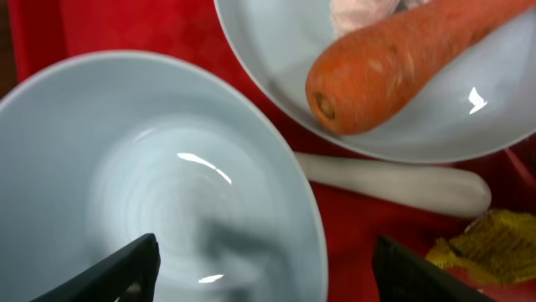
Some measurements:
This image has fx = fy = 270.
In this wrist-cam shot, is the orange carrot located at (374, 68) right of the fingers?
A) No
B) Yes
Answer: B
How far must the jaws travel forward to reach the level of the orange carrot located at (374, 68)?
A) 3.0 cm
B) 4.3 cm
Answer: A
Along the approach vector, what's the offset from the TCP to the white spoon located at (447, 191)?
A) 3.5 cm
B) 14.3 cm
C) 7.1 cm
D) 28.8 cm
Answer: A
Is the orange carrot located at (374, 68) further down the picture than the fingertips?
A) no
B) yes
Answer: A
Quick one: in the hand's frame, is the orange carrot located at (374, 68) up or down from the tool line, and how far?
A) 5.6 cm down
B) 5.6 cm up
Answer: B
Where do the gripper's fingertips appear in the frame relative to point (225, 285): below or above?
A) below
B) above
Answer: B
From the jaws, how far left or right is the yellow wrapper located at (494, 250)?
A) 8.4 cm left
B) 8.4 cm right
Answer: B
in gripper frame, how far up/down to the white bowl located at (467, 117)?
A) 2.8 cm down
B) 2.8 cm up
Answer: B
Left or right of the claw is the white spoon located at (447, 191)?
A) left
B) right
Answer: B
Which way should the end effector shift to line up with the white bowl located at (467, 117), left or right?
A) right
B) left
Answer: A
